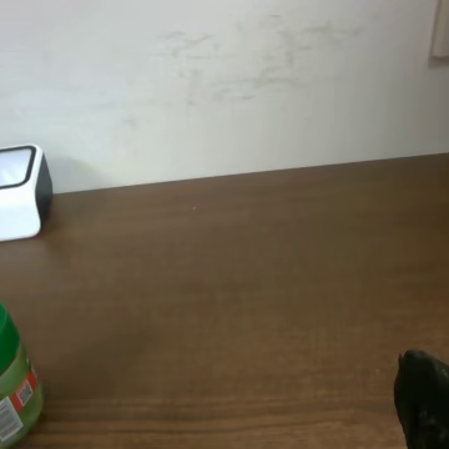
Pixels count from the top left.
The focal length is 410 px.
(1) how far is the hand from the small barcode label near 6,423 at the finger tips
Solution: Approx. 8.5 inches.
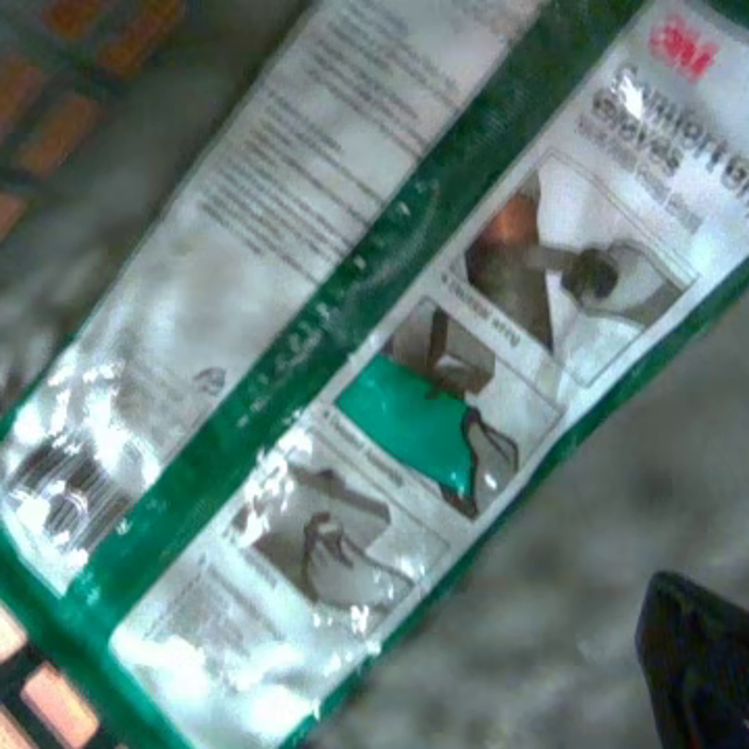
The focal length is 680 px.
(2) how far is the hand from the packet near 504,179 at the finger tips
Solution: Approx. 4.9 inches.
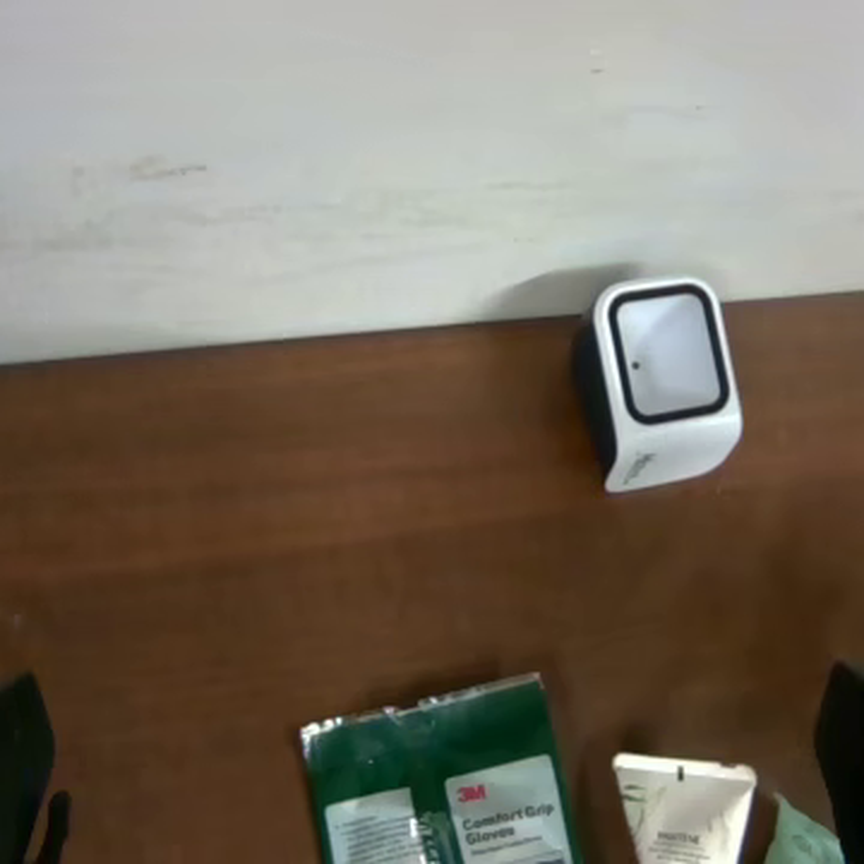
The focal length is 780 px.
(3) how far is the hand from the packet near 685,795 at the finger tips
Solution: Approx. 15.6 inches.
